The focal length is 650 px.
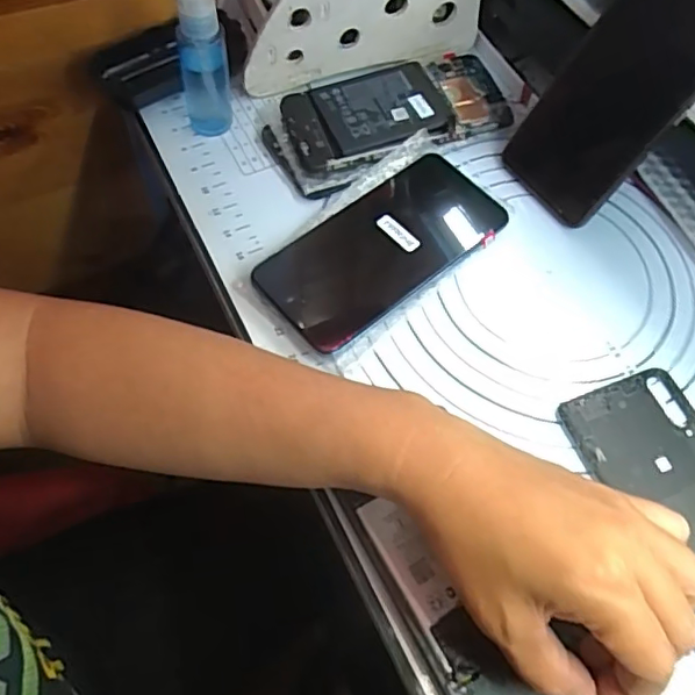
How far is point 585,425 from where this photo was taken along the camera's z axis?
373 millimetres

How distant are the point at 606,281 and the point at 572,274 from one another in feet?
0.069

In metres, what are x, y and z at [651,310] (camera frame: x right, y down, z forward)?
(0.186, -0.024, 0.407)

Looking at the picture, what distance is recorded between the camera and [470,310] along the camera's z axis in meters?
0.401

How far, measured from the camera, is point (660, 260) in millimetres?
421

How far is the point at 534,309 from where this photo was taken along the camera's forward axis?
40.2 centimetres

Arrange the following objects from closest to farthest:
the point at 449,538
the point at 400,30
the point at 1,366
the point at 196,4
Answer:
the point at 449,538 → the point at 1,366 → the point at 196,4 → the point at 400,30

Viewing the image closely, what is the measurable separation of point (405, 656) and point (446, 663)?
1.9cm

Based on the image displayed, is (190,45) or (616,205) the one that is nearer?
(190,45)

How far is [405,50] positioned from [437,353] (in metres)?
0.243

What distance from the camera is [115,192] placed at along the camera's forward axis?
0.589 m

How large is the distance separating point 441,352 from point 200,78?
234 millimetres

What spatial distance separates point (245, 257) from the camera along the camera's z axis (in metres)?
0.410

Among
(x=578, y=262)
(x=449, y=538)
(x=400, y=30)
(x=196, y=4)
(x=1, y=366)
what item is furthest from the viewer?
(x=400, y=30)

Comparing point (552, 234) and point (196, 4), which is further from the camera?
point (552, 234)

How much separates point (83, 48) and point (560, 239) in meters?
0.359

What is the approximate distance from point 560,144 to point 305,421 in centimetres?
25.8

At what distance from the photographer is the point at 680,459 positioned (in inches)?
14.41

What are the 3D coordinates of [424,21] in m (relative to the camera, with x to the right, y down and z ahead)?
(0.056, -0.237, 0.459)

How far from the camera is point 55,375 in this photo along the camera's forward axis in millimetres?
334

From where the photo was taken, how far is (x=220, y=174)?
43.7 cm

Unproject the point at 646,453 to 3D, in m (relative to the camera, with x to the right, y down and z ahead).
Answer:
(0.163, 0.056, 0.368)

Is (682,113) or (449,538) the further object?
(682,113)
